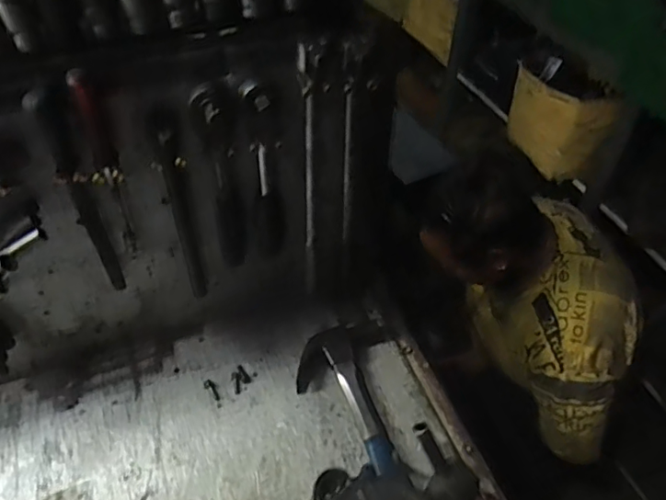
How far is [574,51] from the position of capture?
3.824 feet

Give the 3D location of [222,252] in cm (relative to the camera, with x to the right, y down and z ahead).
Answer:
(-13.2, 0.3, 66.0)

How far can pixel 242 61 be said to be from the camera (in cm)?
50.3

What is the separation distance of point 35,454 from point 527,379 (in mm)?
825

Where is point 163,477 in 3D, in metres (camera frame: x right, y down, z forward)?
(-0.192, 0.258, 0.628)

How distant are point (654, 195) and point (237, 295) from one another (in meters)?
0.84

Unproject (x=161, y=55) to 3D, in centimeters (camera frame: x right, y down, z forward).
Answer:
(-15.0, -17.0, 48.3)

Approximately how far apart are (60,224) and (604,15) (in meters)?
0.98

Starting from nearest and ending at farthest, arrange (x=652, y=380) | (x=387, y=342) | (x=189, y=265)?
1. (x=189, y=265)
2. (x=387, y=342)
3. (x=652, y=380)

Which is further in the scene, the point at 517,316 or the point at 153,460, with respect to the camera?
the point at 517,316

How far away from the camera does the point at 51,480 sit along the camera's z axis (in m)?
0.63

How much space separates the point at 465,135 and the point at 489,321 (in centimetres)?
75.1

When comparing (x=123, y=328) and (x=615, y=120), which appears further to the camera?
(x=615, y=120)

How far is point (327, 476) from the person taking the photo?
15.33 inches

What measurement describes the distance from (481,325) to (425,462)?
0.59m

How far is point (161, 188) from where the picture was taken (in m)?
0.57

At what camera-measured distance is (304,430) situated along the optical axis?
2.174 ft

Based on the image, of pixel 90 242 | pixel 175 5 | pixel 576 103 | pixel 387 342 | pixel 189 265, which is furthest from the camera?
pixel 576 103

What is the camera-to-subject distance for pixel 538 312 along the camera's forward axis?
3.250 feet

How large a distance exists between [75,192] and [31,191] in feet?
0.14

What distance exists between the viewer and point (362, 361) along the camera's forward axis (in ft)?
2.37

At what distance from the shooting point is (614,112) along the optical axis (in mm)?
1071

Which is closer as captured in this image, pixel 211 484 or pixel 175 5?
pixel 175 5
